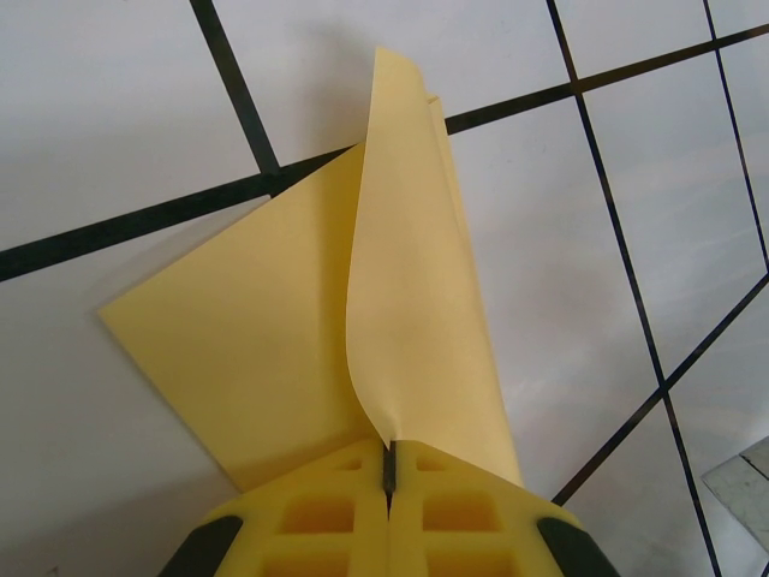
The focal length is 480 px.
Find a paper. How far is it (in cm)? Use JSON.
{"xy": [325, 321], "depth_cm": 9.2}
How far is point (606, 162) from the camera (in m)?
0.144
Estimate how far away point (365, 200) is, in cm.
9.2
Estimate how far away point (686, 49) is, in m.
0.176
